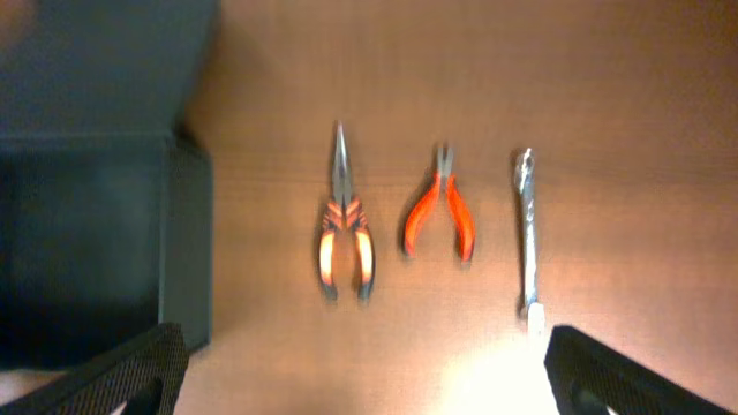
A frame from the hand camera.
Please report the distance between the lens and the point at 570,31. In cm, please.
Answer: 38.0
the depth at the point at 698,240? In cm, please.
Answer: 36.1
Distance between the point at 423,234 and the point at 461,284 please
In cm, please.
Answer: 6.0
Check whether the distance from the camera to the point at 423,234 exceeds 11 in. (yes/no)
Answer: Yes.
